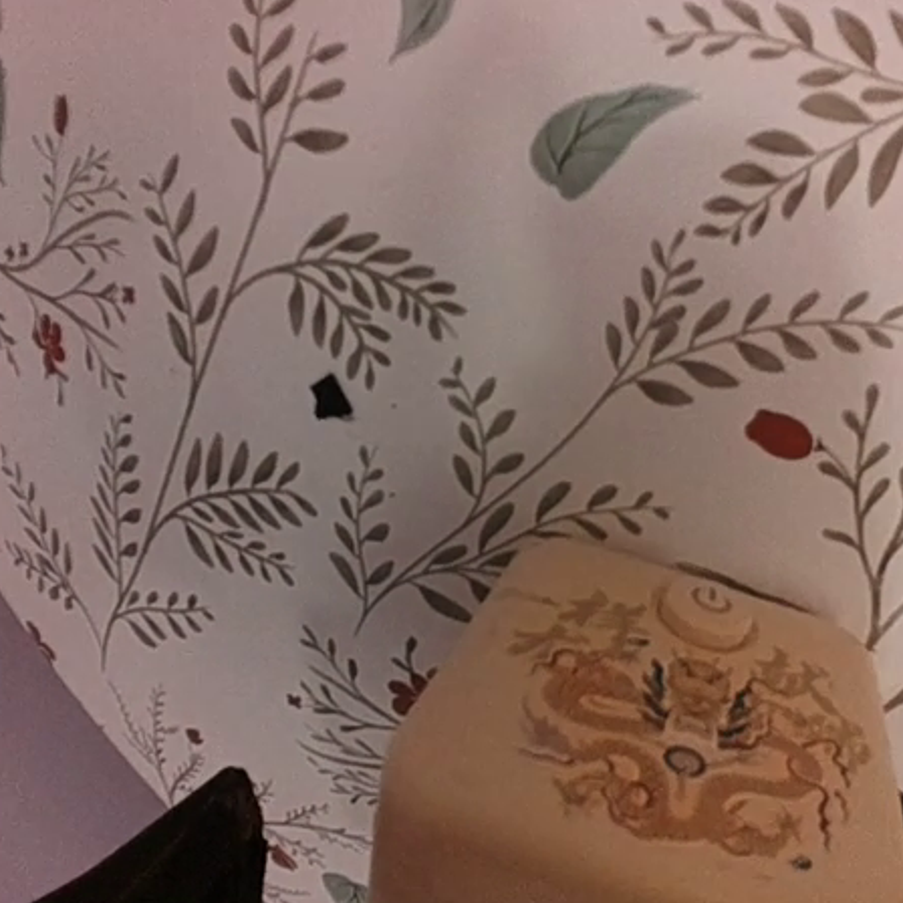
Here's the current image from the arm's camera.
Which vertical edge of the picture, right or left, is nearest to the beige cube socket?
right
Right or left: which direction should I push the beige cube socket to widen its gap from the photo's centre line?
right
